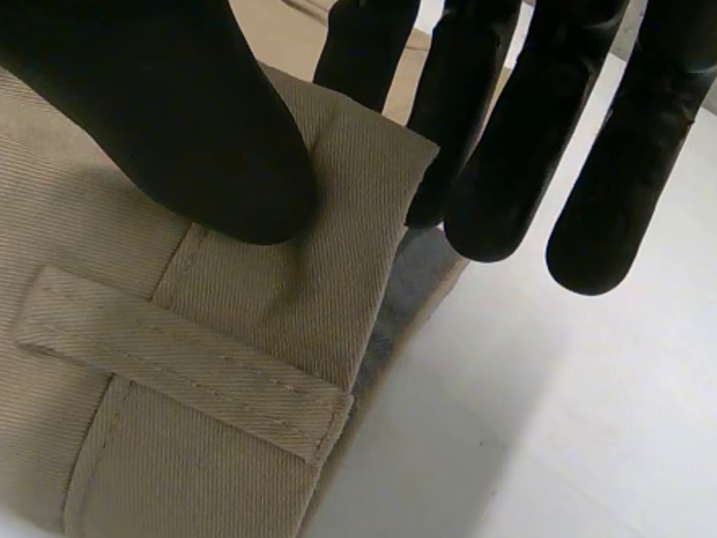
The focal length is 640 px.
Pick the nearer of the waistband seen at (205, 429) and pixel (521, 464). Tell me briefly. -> The waistband seen at (205, 429), it seems.
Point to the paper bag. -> The camera can't see the paper bag from here.
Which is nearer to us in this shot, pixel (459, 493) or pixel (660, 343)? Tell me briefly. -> I'd say pixel (459, 493).
